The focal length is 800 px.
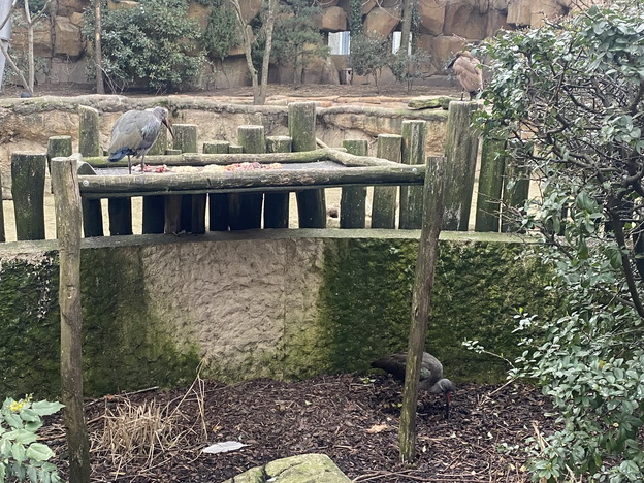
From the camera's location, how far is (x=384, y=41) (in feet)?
53.7

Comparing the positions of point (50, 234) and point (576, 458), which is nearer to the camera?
point (576, 458)

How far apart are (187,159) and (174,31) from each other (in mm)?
10368

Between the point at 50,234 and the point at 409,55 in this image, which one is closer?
the point at 50,234

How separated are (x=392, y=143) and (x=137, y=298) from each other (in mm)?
1568

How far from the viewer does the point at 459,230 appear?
422 centimetres

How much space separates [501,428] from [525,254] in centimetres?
82

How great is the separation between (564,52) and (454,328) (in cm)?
200

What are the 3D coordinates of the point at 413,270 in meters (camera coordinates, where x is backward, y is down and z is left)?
(-4.16, 0.15, -0.47)

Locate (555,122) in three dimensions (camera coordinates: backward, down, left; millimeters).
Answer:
(-2611, -384, -746)

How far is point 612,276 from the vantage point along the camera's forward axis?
8.62ft

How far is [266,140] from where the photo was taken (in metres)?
4.53

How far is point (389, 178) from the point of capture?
11.7ft

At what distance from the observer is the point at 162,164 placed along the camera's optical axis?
3957 mm

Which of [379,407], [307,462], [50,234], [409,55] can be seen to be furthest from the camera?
[409,55]

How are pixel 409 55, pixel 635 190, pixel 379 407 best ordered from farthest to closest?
pixel 409 55
pixel 379 407
pixel 635 190

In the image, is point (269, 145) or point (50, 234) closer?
point (269, 145)

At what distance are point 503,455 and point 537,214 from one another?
1.08 m

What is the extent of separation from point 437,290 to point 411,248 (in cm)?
25

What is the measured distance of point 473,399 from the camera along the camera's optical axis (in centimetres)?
401

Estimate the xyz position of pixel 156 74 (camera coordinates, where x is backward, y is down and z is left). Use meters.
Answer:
(-13.56, -2.89, 2.87)

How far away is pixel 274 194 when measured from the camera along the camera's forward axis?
415 cm

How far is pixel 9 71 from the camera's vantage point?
551 inches
